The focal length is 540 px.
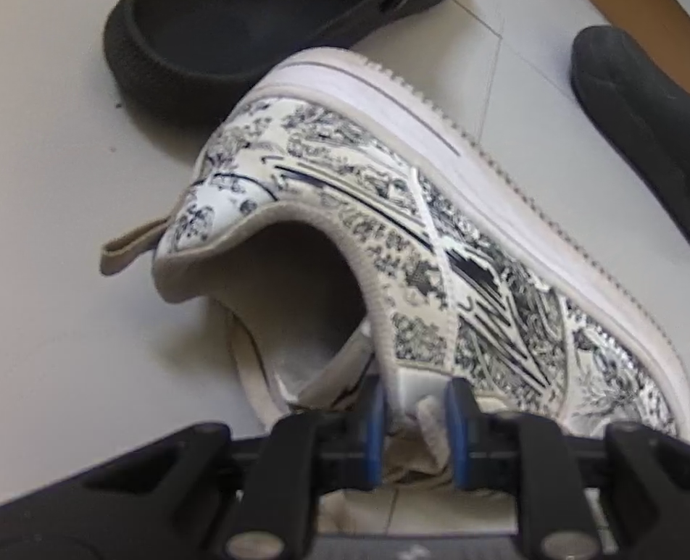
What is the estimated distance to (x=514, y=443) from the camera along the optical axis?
3.55 inches

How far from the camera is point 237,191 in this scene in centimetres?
14.3

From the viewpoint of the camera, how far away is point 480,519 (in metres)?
0.242

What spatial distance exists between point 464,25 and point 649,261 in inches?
10.62

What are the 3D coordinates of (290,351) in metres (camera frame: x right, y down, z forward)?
(-0.021, 0.027, 0.200)

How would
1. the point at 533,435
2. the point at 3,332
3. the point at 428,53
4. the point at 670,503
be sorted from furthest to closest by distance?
the point at 428,53, the point at 3,332, the point at 533,435, the point at 670,503

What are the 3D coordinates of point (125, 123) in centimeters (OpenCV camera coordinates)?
(-10.4, -7.0, 22.6)

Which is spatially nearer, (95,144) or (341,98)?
(341,98)

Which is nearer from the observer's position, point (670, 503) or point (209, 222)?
point (670, 503)

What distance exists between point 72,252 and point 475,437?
0.180 metres

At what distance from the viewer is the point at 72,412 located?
19.0 cm

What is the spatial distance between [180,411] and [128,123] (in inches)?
5.10

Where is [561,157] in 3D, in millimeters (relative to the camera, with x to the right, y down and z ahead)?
(177, -101, 408)

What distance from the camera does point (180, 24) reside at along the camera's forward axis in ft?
0.802

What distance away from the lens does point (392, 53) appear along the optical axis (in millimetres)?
339

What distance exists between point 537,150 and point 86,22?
0.333 m

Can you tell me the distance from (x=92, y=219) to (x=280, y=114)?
10.8 centimetres

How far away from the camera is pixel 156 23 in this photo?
236 millimetres

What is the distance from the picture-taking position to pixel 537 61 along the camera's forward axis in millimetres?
436

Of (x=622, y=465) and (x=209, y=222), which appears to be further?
(x=209, y=222)

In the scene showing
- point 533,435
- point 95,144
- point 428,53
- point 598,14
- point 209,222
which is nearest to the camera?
point 533,435

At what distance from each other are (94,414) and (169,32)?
18.2 centimetres

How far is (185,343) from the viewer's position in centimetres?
22.0
